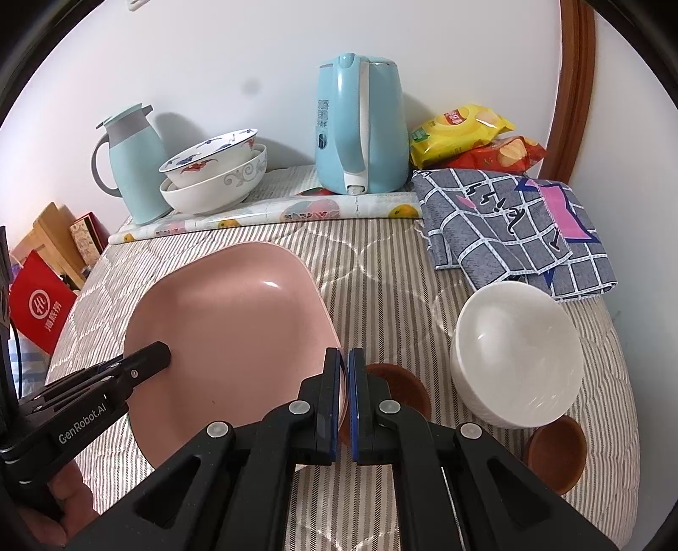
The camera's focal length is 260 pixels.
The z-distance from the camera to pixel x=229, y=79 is 349mm.
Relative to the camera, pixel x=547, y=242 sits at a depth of 245mm.
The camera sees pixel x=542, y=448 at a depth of 130mm.
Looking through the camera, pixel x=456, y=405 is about 182mm away.
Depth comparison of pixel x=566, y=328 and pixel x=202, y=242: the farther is pixel x=202, y=242.
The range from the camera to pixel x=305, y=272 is 154mm.
